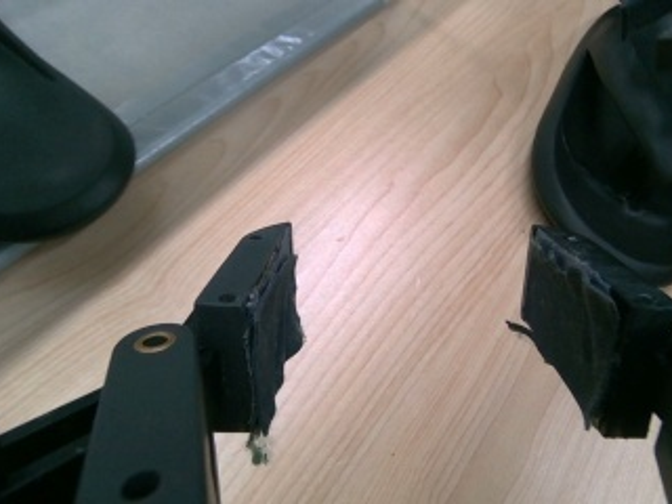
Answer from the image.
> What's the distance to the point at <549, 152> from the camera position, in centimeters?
27.2 centimeters.
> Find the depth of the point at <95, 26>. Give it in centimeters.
30.2 centimeters.
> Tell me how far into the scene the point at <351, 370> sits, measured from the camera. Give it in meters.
0.220 meters.
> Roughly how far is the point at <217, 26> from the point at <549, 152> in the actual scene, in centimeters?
23.6 centimeters.
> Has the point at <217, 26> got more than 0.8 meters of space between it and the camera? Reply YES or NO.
NO.
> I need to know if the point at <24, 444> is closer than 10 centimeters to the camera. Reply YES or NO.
YES.
